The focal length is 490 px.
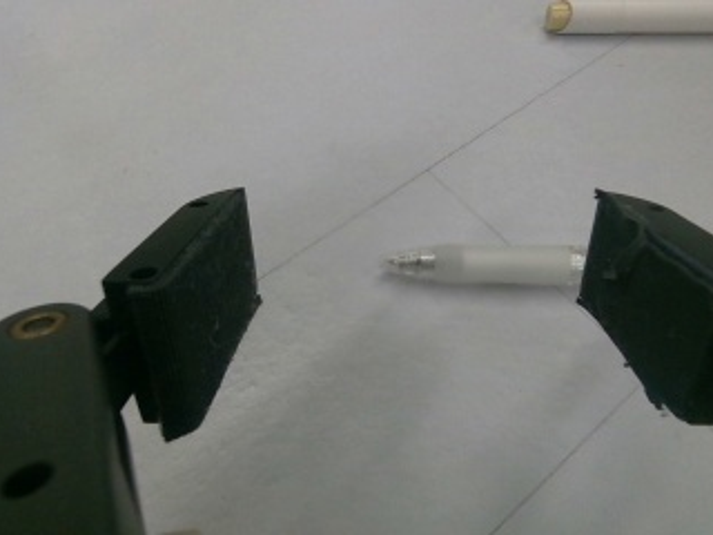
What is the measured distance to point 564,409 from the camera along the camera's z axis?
0.124m

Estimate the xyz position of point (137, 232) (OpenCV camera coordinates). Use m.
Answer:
(-0.071, -0.011, 0.163)

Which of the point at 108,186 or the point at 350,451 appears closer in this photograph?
the point at 350,451

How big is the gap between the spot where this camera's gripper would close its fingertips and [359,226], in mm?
52

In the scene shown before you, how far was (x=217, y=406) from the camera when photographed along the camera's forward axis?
133 millimetres

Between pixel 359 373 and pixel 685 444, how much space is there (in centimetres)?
8.5

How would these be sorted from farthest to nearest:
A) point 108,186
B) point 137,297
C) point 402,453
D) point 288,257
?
point 108,186
point 288,257
point 402,453
point 137,297

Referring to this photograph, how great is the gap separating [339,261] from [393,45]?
0.105m

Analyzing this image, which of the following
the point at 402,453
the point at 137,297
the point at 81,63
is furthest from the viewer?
the point at 81,63

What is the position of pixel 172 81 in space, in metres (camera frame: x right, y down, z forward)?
(-0.073, -0.075, 0.199)

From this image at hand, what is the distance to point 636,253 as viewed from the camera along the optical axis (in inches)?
3.36

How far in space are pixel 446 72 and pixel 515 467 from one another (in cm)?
14.6

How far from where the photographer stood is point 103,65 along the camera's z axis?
0.207m

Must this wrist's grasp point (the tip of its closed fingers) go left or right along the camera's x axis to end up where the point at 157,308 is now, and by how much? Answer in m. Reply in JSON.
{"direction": "left", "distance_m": 0.042}

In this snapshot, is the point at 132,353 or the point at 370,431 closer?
the point at 132,353

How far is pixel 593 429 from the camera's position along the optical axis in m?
0.121

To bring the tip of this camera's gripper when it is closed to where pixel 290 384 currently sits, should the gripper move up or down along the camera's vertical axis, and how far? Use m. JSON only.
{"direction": "down", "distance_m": 0.037}

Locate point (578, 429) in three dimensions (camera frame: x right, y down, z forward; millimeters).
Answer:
(57, 42, 121)

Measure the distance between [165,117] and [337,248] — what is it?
91 mm

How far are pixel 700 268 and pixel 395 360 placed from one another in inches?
3.16

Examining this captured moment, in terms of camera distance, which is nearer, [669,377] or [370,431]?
[669,377]

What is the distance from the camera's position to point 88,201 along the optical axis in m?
0.171

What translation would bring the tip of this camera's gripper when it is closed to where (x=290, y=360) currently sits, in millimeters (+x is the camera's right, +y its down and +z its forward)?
(-30, 30, 30)

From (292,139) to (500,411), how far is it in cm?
11.7

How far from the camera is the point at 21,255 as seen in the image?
0.533 ft

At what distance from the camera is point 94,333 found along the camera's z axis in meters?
0.075

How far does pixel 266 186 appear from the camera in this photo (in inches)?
6.64
